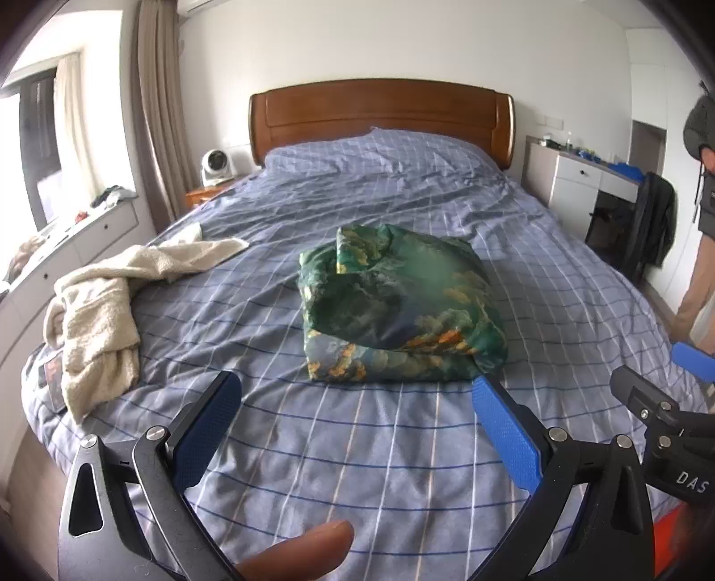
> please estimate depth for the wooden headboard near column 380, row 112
57.9 inches
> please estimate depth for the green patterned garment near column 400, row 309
11.2 inches
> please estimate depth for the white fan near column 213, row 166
69.0 inches
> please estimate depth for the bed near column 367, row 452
10.5 inches
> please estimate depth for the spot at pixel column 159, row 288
19.8 inches
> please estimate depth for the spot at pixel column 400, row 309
11.2 inches
